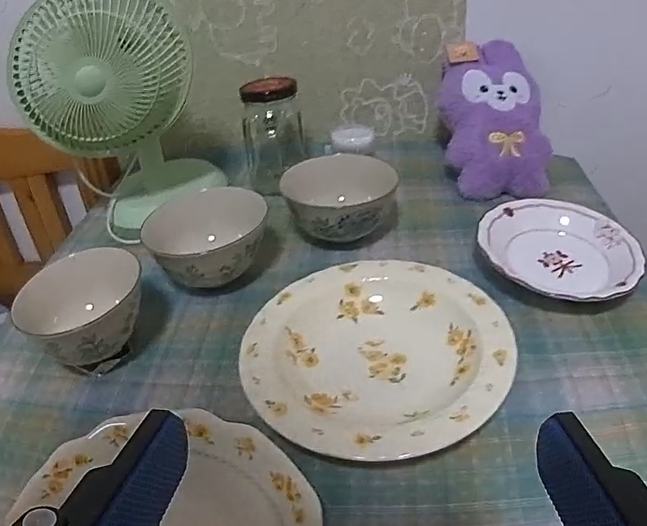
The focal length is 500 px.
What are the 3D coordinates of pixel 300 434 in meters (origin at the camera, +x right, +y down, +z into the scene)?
(-0.015, 0.108, 0.305)

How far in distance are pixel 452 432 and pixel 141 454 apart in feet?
0.794

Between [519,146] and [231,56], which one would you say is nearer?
[519,146]

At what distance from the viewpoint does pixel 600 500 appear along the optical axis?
7.6 cm

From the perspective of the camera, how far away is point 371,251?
1.716ft

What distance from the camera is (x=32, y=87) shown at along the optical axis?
45.8 centimetres

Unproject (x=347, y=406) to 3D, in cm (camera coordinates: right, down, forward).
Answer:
(1.7, 10.3, 35.0)

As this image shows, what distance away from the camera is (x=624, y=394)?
33.3cm

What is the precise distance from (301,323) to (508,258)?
0.222 m

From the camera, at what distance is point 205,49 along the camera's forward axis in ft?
2.193

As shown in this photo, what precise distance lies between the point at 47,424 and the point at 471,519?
339 millimetres

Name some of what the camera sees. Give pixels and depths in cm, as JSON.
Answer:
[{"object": "round yellow-flowered plate", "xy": [377, 356], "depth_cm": 39.1}]

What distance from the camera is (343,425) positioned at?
30.9 cm

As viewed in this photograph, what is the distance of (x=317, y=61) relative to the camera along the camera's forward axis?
0.668 m

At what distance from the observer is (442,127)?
70.6 cm

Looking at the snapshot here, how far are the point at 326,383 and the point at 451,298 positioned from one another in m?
0.125

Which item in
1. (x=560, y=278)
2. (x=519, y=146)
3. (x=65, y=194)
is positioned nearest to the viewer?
(x=560, y=278)

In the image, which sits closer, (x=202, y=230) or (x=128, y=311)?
(x=128, y=311)
